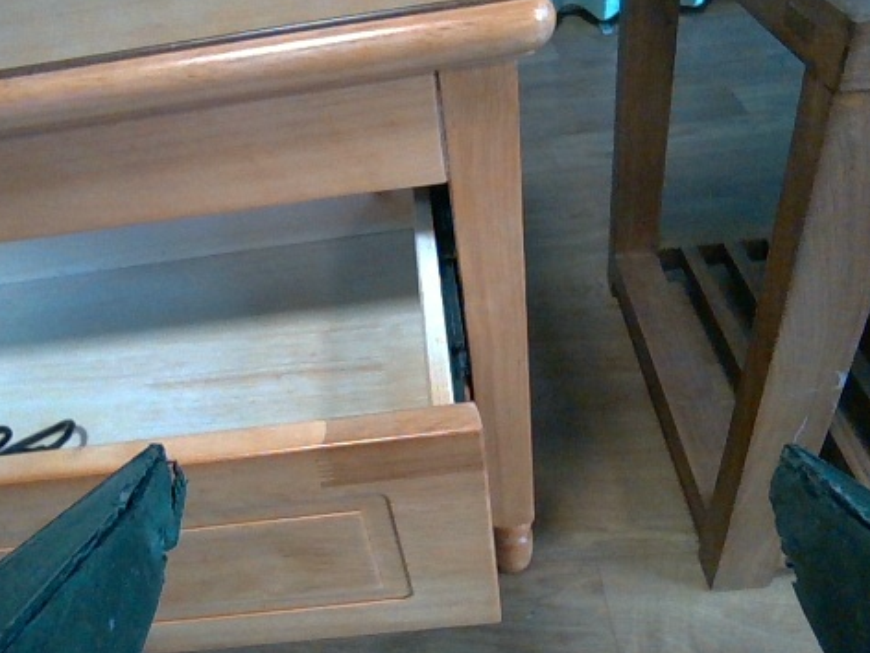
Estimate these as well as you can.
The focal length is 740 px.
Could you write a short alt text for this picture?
A gripper's dark green jaws in front of a wooden cabinet with its drawer pulled open, beside another piece of wooden furniture.
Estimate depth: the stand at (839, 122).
332 mm
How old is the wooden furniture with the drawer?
Can't tell from the photo.
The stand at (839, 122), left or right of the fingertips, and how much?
193 mm right
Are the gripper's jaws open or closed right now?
Open, with a wide gap.
